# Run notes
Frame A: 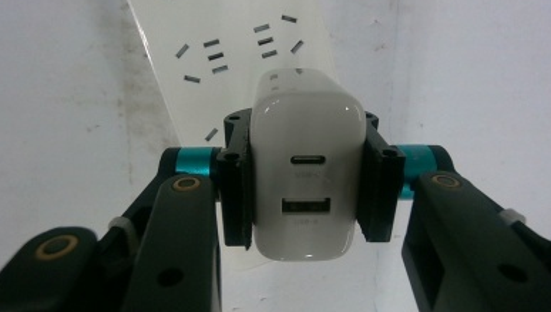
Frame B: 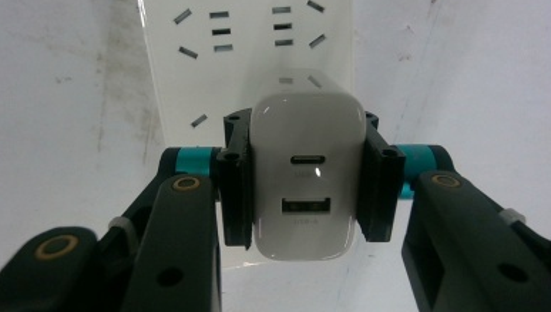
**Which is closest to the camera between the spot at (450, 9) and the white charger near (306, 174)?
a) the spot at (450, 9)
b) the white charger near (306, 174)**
b

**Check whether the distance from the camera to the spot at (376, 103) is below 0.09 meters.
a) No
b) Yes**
a

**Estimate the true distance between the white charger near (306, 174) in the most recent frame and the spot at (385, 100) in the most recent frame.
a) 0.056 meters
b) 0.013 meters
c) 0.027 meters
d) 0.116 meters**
d

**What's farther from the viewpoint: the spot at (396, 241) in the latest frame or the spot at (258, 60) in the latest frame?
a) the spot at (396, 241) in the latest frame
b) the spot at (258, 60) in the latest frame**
a

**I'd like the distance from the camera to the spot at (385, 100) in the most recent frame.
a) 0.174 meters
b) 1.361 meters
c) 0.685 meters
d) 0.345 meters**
a

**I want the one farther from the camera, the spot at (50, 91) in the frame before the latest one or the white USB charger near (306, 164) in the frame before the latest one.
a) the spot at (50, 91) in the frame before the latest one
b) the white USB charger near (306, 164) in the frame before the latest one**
a

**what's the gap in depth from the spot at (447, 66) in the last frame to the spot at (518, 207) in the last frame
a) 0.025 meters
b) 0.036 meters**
b

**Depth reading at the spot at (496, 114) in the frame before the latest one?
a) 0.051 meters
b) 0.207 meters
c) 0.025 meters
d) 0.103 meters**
b

